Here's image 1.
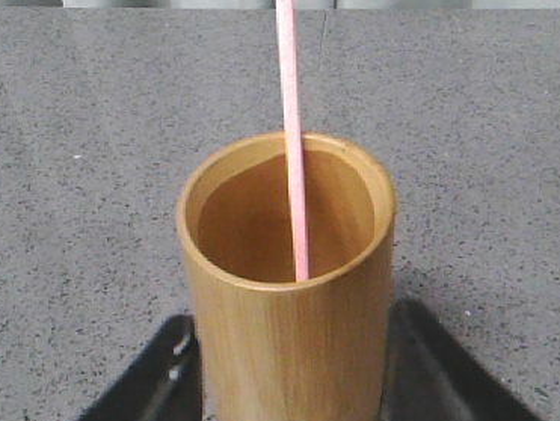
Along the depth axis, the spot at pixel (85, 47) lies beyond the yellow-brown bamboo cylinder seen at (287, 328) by 13.5 inches.
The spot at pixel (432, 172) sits 18.5 inches from the camera.
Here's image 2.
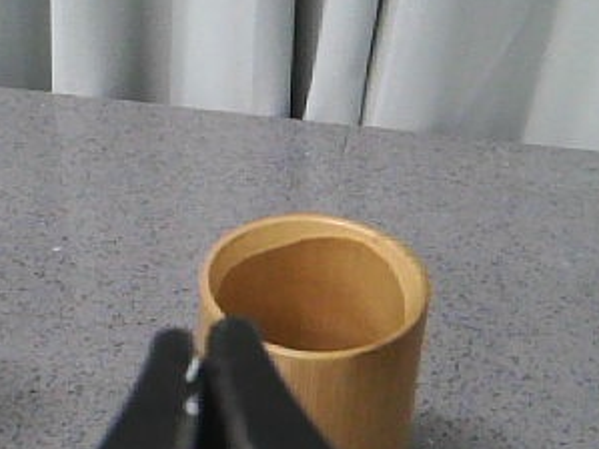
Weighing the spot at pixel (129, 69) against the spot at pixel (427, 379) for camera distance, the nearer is the spot at pixel (427, 379).
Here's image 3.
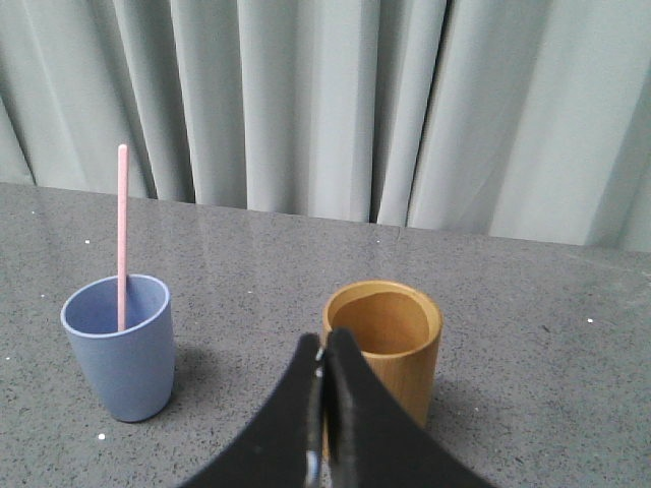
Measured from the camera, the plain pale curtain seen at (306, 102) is 27.3 inches away.
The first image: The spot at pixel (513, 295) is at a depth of 15.7 inches.
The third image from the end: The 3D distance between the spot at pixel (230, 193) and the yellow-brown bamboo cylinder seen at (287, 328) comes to 2.8 inches.
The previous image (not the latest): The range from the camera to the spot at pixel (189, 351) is 4.1 inches.
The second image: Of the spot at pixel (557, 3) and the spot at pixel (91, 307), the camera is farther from the spot at pixel (557, 3).
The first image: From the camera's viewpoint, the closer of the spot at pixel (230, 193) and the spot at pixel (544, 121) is the spot at pixel (230, 193).
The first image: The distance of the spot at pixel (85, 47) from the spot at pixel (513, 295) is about 15.2 inches.
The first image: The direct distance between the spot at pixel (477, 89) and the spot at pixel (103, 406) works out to 19.0 inches.
